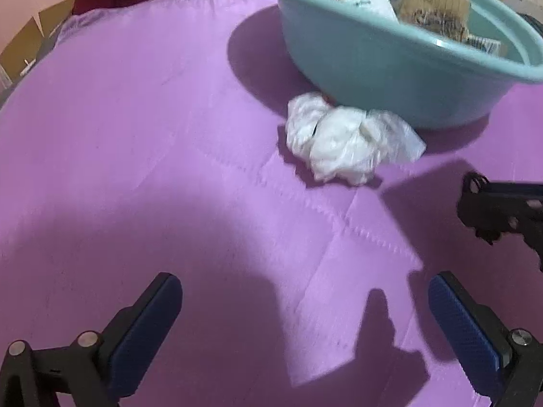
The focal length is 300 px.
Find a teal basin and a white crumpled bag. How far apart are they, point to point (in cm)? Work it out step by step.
Teal basin: pixel (404, 88), depth ≈ 16.3 cm
White crumpled bag: pixel (347, 138), depth ≈ 16.0 cm
Difference in the image plane ≈ 4.9 cm
Depth difference = 16.3 - 16.0 = 0.3 cm
Distance = sqrt(difference in the image plane^2 + depth difference^2) = sqrt(4.9^2 + 0.3^2) = 4.9 cm
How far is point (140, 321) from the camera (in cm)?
7.6
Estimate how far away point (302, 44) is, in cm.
19.1
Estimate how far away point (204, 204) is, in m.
0.163
